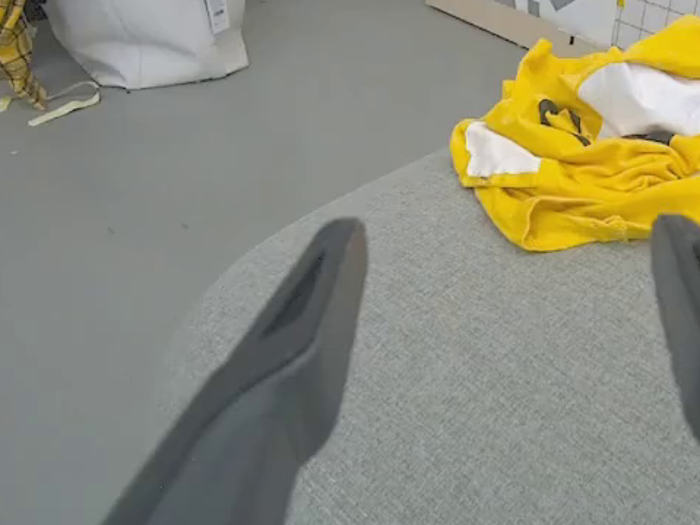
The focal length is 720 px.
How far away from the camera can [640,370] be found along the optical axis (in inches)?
10.88

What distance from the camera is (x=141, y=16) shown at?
1226mm

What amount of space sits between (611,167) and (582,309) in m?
0.085

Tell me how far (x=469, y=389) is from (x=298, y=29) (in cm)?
138.5

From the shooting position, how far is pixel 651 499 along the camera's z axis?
9.40 inches

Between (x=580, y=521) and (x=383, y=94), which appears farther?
(x=383, y=94)

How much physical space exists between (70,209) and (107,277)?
0.175 meters

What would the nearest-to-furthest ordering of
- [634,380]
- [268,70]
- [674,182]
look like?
[634,380] < [674,182] < [268,70]

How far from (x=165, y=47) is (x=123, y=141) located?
0.632 ft

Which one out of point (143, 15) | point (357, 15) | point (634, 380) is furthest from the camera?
point (357, 15)

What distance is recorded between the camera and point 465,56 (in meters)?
1.386

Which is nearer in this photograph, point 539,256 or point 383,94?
point 539,256

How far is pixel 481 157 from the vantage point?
0.390m

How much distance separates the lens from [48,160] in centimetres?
116.9

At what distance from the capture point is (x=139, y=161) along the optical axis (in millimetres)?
1157

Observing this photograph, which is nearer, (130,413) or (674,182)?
(674,182)

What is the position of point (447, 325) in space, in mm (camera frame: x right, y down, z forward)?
(43, 27, 317)

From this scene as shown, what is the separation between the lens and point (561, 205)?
13.46 inches

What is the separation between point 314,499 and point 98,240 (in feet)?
2.627

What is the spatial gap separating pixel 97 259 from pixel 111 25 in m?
0.483

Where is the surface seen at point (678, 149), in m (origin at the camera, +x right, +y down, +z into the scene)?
(0.165, -0.057, 0.335)

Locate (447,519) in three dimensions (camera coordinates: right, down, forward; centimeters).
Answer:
(3.5, 9.0, 25.6)

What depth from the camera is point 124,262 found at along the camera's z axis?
0.968 m
